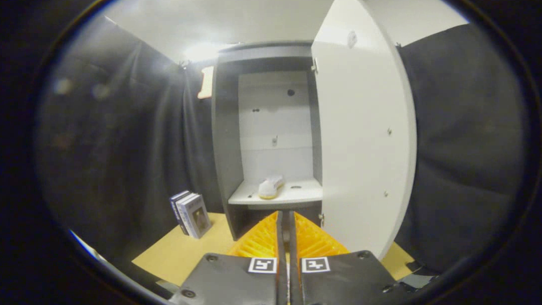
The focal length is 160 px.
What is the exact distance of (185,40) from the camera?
126.0 cm

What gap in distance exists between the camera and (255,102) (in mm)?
787

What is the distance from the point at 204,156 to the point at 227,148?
51.6 centimetres

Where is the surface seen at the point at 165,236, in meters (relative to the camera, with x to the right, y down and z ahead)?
(-0.589, 0.522, 0.640)

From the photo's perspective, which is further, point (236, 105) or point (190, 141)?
point (190, 141)

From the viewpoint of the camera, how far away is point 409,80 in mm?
713

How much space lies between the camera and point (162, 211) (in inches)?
30.82

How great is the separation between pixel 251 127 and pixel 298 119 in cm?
23.3

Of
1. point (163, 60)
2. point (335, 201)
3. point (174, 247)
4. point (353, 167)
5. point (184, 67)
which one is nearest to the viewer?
point (353, 167)

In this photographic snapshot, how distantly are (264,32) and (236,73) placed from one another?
117.2cm

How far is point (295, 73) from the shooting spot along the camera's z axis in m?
0.772

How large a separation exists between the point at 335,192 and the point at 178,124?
1.095m

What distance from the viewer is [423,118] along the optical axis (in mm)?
665

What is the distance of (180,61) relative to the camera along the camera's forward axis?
0.987 m

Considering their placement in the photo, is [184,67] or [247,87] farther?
[184,67]

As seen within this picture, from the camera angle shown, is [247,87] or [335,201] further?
[247,87]

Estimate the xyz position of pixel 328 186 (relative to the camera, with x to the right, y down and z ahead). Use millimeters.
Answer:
(167, 116, 453)

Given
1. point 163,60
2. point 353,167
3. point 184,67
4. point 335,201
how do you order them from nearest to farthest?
1. point 353,167
2. point 335,201
3. point 163,60
4. point 184,67

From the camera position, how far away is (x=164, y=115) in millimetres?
896

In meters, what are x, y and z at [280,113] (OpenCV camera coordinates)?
(0.042, -0.221, 0.785)

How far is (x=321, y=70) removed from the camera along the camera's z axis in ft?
1.309

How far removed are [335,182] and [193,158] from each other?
38.07 inches

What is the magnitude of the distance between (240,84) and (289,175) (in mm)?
592
